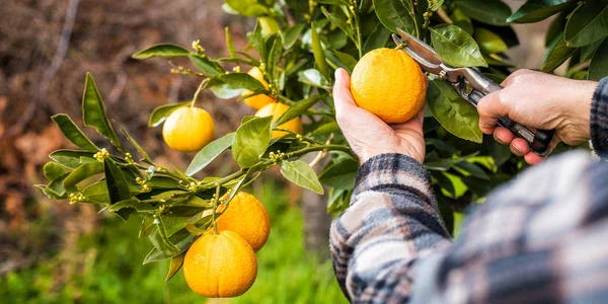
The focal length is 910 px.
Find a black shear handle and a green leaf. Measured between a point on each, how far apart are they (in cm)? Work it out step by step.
Black shear handle: pixel (520, 130), depth ~ 92.1 cm
Green leaf: pixel (96, 111), depth ~ 92.0 cm
Difference in the image plane ~ 43.0 cm
Depth difference = 92.1 - 92.0 = 0.1 cm
Total distance = sqrt(difference in the image plane**2 + depth difference**2) = sqrt(43.0**2 + 0.1**2) = 43.0 cm
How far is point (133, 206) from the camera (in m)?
0.861
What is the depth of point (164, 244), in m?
0.863
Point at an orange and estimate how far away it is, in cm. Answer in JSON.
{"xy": [389, 85], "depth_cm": 89.0}
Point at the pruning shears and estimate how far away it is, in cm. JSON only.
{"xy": [469, 87], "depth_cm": 92.2}
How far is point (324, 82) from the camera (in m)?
0.999
